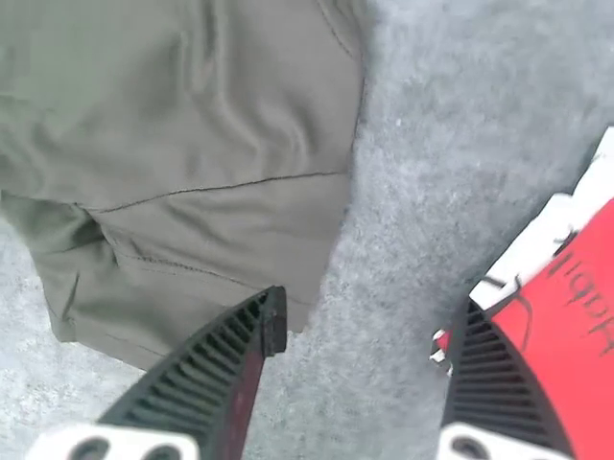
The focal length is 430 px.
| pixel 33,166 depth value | 9.4 in |
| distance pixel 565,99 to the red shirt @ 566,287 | 4.1 in |
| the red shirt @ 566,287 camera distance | 8.8 in |
